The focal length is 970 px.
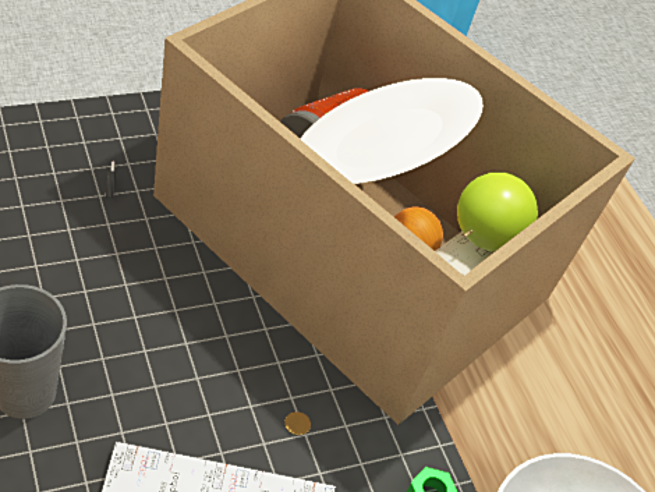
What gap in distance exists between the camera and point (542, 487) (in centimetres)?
92.7

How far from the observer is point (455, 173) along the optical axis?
1107mm

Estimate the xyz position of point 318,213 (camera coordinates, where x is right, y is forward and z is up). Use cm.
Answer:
(-0.9, 89.1, 2.9)

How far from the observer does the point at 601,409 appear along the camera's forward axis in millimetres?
1023

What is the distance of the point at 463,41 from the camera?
1.015 metres

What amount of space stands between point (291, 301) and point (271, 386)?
9.1 centimetres

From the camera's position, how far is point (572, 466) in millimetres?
927

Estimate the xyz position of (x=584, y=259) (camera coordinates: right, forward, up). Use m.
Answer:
(0.300, 1.159, -0.017)

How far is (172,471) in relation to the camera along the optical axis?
2.844 feet

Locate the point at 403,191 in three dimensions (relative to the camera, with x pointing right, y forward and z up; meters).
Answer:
(0.090, 1.171, 0.064)

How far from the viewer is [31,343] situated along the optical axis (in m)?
0.895

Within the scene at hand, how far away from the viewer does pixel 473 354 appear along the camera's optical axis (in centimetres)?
100.4

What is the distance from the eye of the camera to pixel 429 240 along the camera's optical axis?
1061 mm
